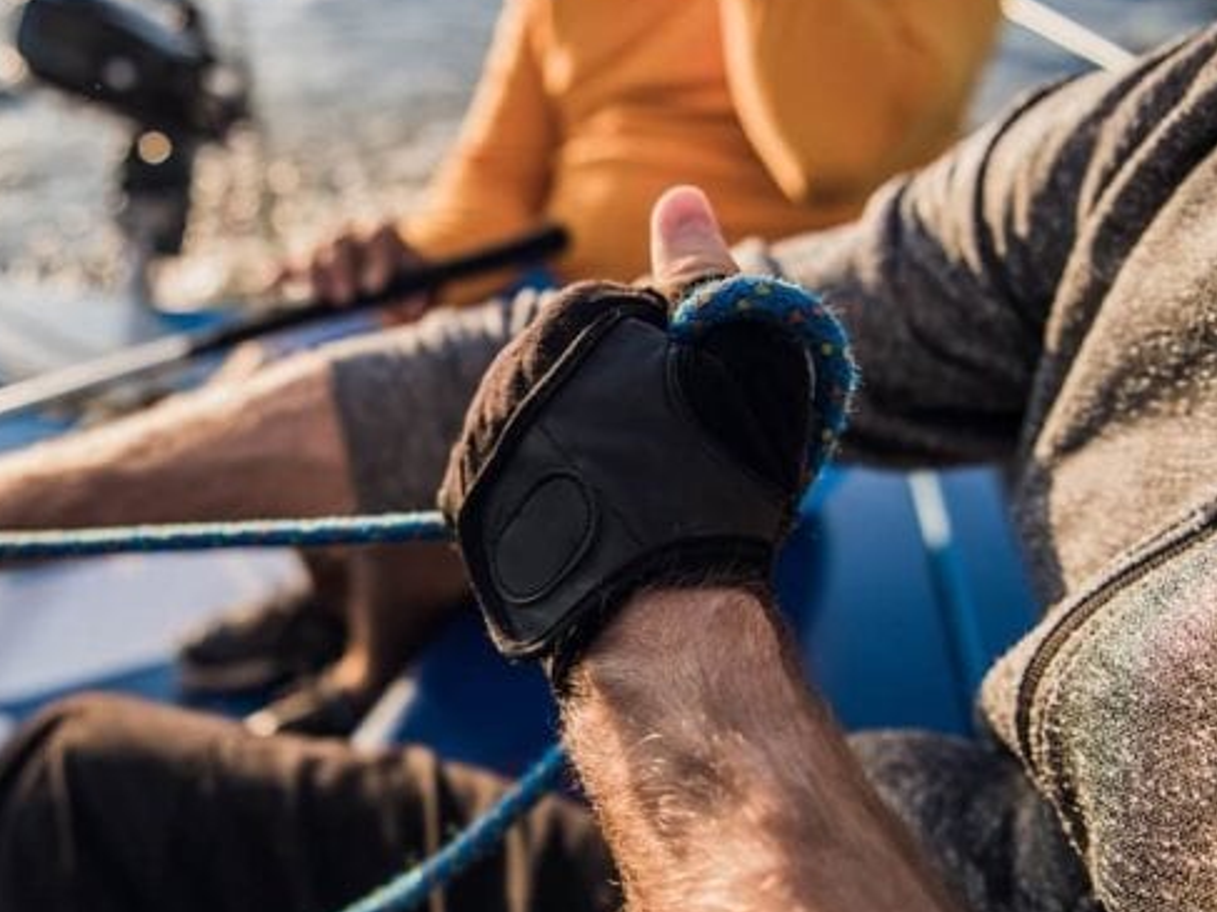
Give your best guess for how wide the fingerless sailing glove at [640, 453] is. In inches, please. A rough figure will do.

roughly 4 inches

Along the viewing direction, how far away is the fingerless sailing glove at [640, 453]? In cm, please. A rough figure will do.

roughly 53 centimeters

